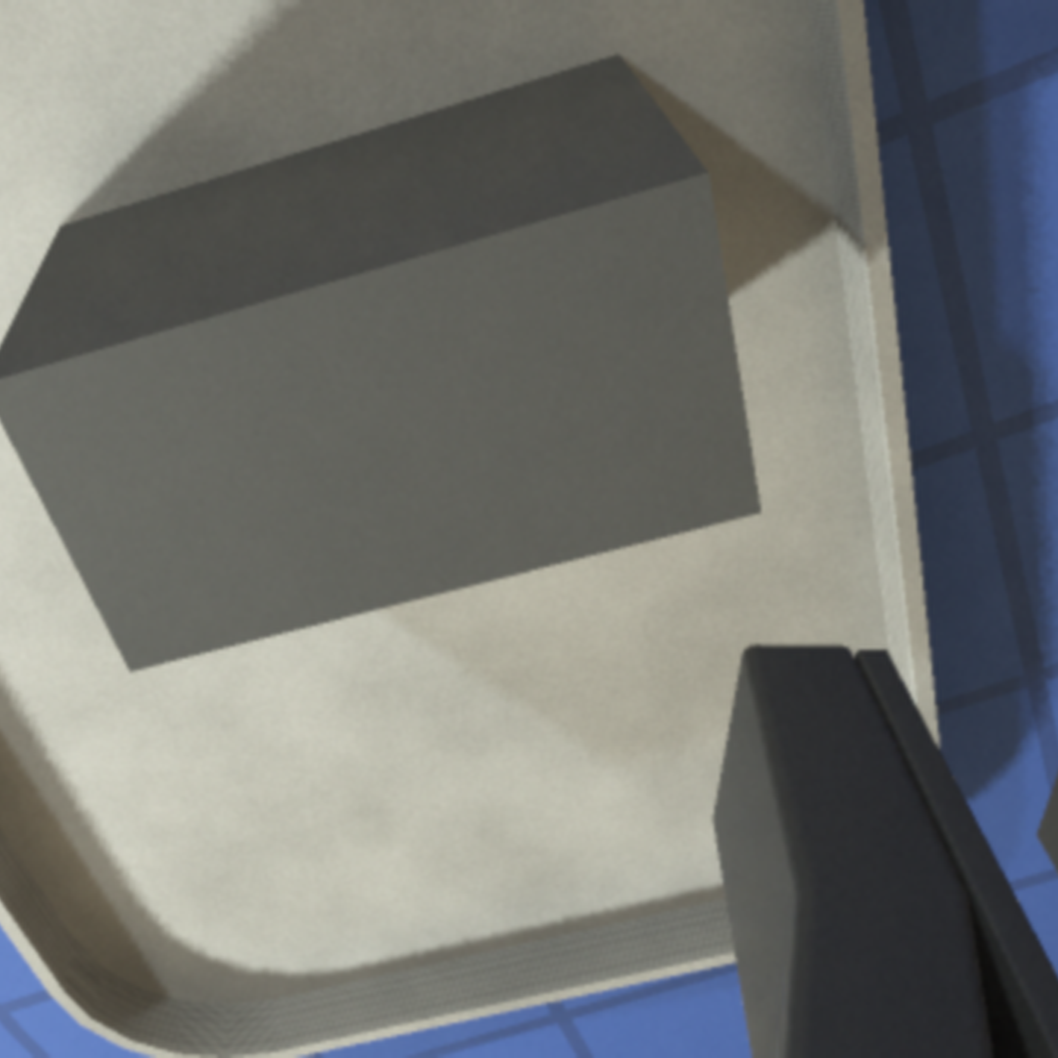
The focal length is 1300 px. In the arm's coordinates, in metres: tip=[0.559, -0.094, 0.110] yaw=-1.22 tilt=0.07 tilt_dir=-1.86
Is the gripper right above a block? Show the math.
Block: at (383, 368)
Going straight down, the gripper lands at: (667, 242)
Gap right in the image ~ -0.045 m
Gap up in the image ~ 0.005 m (as if seen from straight overhead; perspective puts the point's pixel below the landing spot)
Image right, in the arm's axes = (cos(yaw), sin(yaw)) = (cos(-1.22), sin(-1.22)) = (0.344, -0.939)
Image up, in the arm's axes = (-sin(yaw), cos(yaw)) = (0.939, 0.344)
Move = gap right * image right + gap up * image up = -0.045 * (0.344, -0.939) + 0.005 * (0.939, 0.344) = (-0.011, 0.044) m
Goal = tip + move = (0.559, -0.094) + (-0.011, 0.044) = (0.548, -0.050) m
Distance to move = sqrt((-0.011)**2 + 0.044**2) = 0.045 m
Lined up (within 0.02 m)? 0.045 >= 0.02, so no
